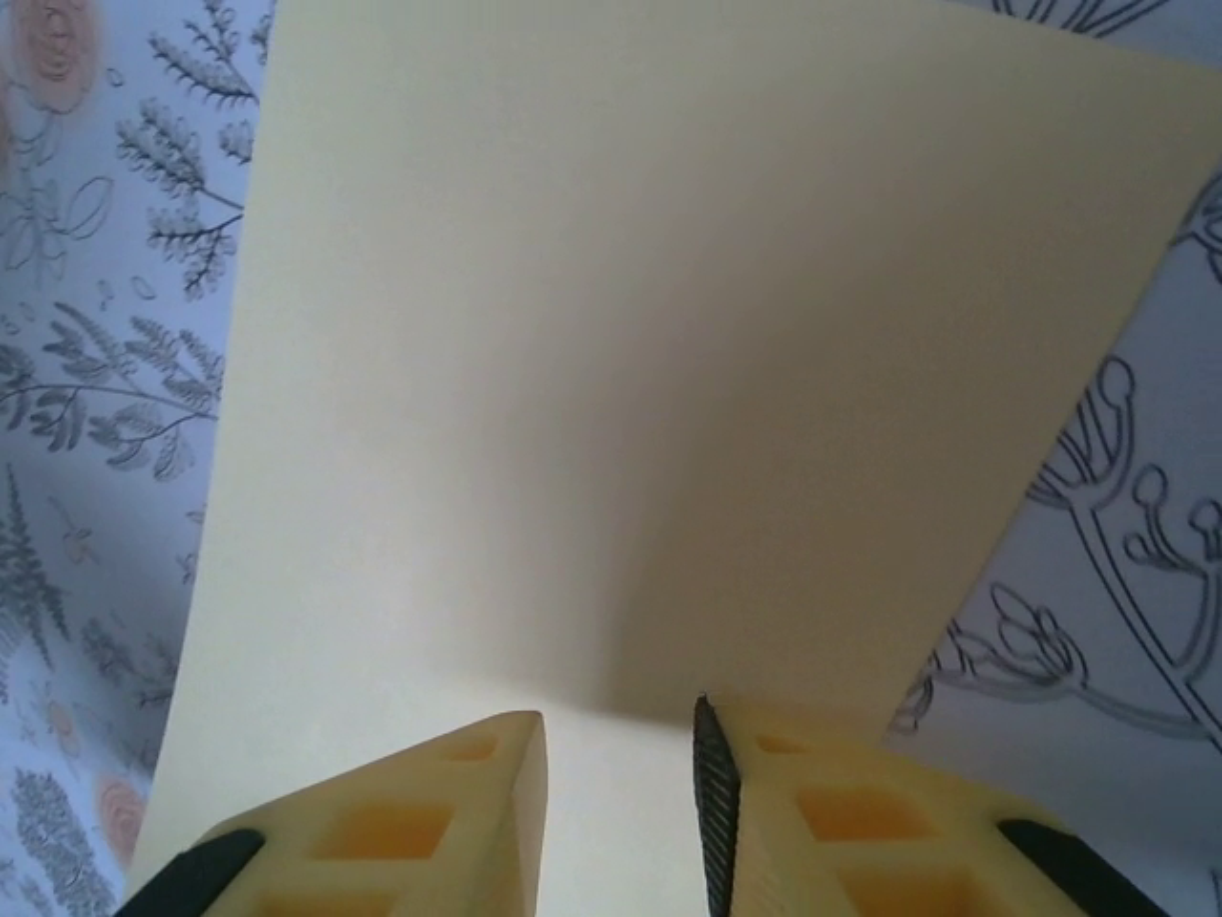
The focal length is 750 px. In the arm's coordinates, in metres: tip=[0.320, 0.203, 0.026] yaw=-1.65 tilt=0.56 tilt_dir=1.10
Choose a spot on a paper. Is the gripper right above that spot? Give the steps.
Paper: pixel (652, 383)
Where the gripper would land: (667, 698)
Error right in the picture ≈ -0.001 m
Error up in the picture ≈ 0.044 m
Picture right, in the arm's axes = (cos(yaw), sin(yaw)) = (cos(-1.65), sin(-1.65)) = (-0.079, -0.997)
Picture up, in the arm's axes = (-sin(yaw), cos(yaw)) = (0.997, -0.079)
Move = error right * picture right + error up * picture up = -0.001 * (-0.079, -0.997) + 0.044 * (0.997, -0.079) = (0.044, -0.002) m
Target = tip + move = (0.320, 0.203) + (0.044, -0.002) = (0.364, 0.201) m
Length of the move = sqrt(0.044^2 + (-0.002)^2) = 0.044 m
Lined up (within 0.02 m)? 0.044 >= 0.02, so no
